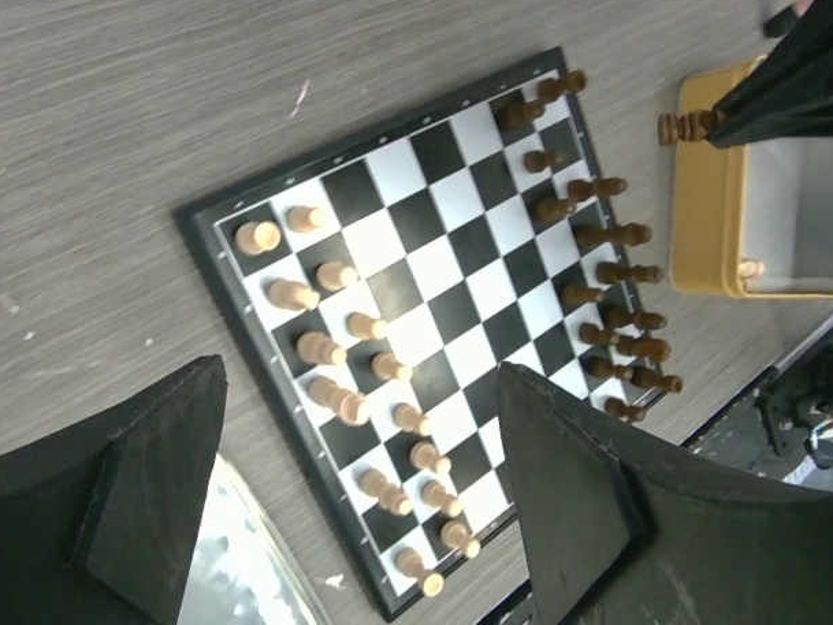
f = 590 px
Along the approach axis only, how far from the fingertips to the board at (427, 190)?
approximately 201 mm
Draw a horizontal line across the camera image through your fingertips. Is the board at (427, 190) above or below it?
above
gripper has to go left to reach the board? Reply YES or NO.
NO
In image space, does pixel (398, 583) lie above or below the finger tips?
below
